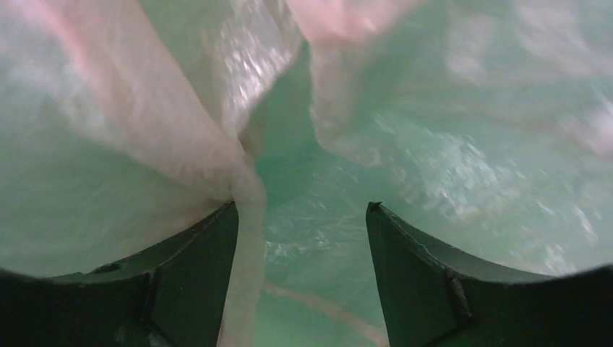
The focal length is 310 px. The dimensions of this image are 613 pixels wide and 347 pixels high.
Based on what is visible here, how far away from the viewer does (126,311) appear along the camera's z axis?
57 mm

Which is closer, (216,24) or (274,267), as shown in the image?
(216,24)

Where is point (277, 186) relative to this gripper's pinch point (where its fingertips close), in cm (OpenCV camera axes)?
(-1.3, -1.0, 1.4)

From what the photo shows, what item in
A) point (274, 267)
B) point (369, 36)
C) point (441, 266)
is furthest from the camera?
point (274, 267)

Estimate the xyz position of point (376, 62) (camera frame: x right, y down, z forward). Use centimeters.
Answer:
(3.4, -5.3, 14.8)

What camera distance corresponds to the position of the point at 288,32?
14.3 centimetres

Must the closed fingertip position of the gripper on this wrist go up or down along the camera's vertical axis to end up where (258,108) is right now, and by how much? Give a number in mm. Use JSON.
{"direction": "up", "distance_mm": 48}

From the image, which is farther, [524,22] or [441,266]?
[524,22]

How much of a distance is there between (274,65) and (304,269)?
10.4cm

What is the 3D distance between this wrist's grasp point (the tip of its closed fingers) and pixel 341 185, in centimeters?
2.5

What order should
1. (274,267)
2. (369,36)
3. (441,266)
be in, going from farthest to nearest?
1. (274,267)
2. (369,36)
3. (441,266)

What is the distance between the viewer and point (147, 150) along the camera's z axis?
0.14 m

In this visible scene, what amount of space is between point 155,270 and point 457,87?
14.9cm

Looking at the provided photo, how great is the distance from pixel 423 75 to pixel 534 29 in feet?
0.18

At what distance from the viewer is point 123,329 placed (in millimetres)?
58

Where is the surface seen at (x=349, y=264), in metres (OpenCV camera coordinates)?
(0.023, 0.046, 0.162)

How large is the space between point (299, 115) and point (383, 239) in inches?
2.77

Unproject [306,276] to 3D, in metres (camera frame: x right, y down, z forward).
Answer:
(0.001, 0.054, 0.167)

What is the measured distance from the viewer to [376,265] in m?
0.13

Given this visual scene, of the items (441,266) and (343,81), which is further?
(343,81)

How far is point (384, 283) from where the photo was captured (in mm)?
117

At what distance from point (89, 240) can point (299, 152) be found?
10.5 cm

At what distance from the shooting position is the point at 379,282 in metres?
0.13

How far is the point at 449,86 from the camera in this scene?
0.15m

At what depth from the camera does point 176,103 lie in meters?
0.15

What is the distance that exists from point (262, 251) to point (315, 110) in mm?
79

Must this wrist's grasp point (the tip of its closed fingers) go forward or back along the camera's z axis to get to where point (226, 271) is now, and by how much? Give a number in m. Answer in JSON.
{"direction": "back", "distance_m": 0.023}
